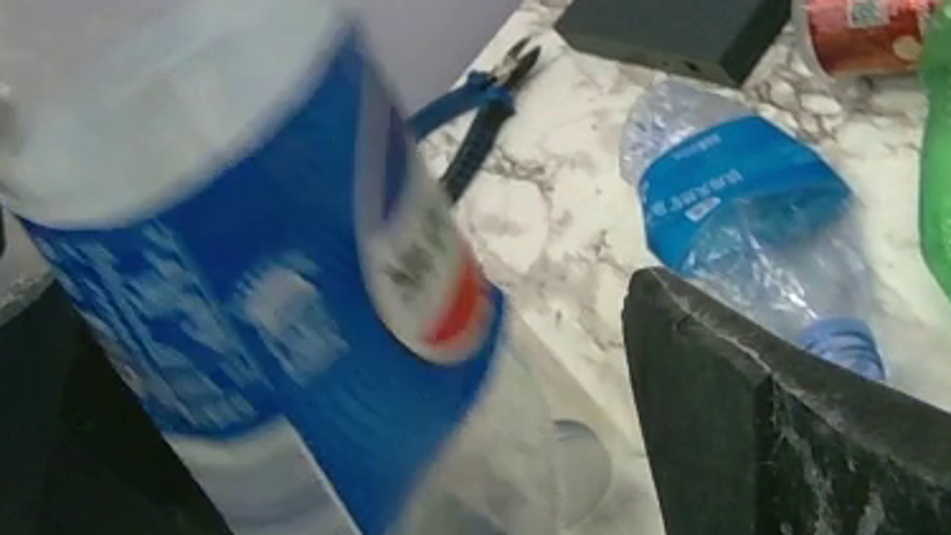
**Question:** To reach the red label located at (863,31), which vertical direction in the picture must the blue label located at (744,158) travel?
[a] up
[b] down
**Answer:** [a] up

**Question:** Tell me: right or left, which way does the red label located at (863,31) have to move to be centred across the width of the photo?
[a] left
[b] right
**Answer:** [a] left

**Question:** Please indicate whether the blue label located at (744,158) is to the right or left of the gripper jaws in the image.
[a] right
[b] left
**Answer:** [a] right

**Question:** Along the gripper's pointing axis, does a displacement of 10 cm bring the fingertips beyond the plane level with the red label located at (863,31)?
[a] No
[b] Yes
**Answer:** [a] No

